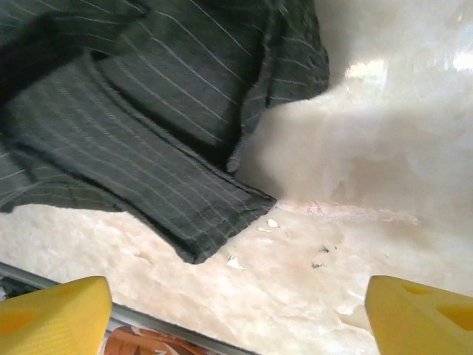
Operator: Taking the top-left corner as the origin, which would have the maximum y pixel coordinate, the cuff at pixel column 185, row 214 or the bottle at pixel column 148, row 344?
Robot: The bottle
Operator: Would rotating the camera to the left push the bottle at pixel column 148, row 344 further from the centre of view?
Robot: No
